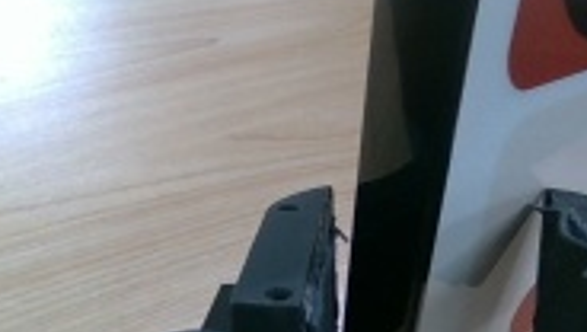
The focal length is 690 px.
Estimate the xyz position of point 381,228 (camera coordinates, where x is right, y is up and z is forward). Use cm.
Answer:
(1.1, -0.8, 8.6)

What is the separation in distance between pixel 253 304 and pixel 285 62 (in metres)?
0.26

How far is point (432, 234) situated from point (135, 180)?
187mm

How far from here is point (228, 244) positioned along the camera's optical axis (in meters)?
0.24

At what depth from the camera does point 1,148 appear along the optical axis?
0.25 metres

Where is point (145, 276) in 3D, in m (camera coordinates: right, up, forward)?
(-0.047, -0.036, 0.229)

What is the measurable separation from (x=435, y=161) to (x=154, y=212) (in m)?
0.18

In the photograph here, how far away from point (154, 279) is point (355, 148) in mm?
107

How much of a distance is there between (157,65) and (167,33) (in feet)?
0.07

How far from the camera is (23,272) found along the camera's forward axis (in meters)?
0.22

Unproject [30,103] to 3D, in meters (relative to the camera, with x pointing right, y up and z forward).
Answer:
(-0.096, 0.022, 0.270)

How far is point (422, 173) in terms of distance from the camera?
0.266 ft

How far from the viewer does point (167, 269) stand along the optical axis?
232mm

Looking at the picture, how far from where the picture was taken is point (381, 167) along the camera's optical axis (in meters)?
0.08

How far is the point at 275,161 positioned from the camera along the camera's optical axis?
0.28 m

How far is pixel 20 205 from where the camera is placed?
237 mm

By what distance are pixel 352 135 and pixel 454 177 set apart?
0.22 m

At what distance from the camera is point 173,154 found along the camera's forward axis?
0.27m
